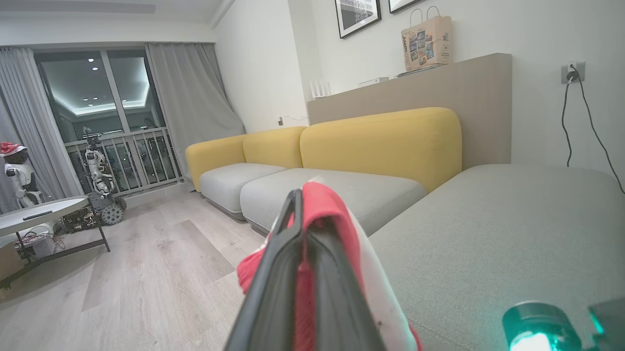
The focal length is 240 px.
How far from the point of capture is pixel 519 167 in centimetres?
102.0

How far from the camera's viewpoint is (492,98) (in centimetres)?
113.7

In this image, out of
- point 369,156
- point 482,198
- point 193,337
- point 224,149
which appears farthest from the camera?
point 224,149

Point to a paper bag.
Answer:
(426, 36)

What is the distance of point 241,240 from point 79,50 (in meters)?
3.304

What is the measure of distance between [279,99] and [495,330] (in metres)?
2.635

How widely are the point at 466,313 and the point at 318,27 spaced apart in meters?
2.593

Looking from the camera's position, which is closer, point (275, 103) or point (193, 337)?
point (193, 337)

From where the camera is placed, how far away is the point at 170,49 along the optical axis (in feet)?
10.285

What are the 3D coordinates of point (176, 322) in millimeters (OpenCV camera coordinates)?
(-575, 620, 998)

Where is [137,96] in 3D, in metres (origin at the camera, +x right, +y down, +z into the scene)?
(-2.426, -1.091, 3.193)

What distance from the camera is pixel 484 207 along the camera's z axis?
28.89 inches

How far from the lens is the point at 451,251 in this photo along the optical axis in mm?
568

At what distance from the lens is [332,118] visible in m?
2.050

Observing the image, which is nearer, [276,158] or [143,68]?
[276,158]

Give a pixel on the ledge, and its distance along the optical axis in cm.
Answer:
(391,92), 155.0 cm

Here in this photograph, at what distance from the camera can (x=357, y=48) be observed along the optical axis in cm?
208.2

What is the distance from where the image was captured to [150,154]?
10.895ft

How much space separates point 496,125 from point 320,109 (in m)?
1.341
